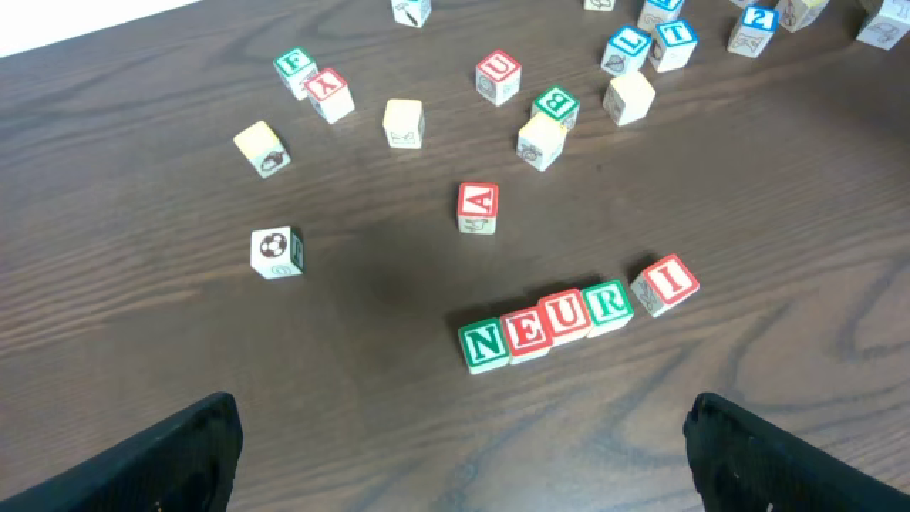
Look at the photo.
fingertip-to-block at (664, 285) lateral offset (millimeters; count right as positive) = 145
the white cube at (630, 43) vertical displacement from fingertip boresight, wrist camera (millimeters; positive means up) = 63
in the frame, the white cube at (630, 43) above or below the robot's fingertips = above
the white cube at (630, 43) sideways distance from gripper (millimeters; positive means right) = 155
